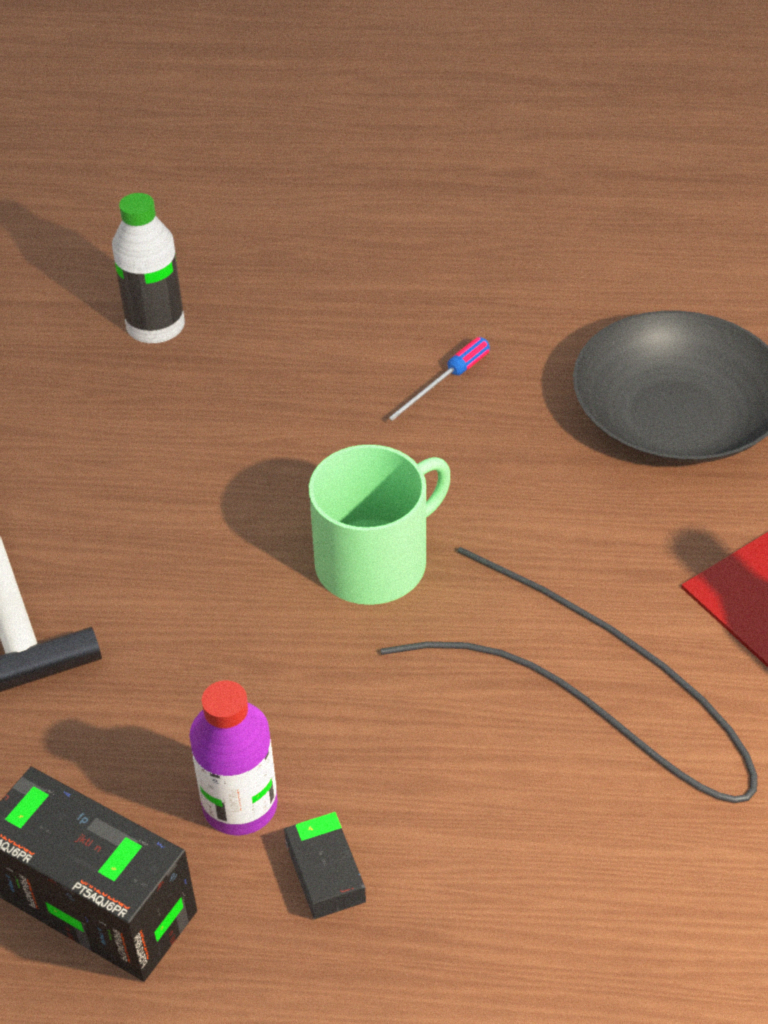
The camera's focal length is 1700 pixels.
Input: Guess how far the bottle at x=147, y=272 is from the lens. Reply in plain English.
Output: Looking through the camera, the bottle at x=147, y=272 is about 1.5 m away.
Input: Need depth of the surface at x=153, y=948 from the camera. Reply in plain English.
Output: The depth of the surface at x=153, y=948 is 1.1 m.
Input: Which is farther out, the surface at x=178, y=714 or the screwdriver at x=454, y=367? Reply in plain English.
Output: Of the surface at x=178, y=714 and the screwdriver at x=454, y=367, the one sitting further away is the screwdriver at x=454, y=367.
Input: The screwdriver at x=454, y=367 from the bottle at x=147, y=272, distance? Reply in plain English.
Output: The straight-line distance between the screwdriver at x=454, y=367 and the bottle at x=147, y=272 is 0.3 m.
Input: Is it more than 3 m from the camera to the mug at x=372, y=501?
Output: No.
